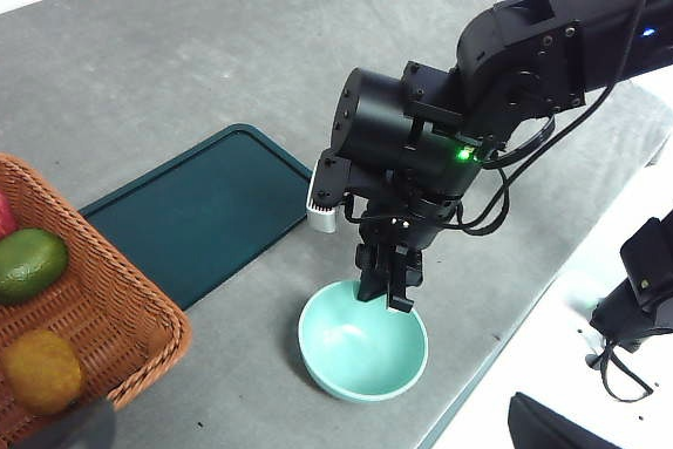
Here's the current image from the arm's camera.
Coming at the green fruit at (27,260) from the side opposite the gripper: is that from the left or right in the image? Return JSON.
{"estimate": "left"}
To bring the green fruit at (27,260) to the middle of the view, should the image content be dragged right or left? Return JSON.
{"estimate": "right"}
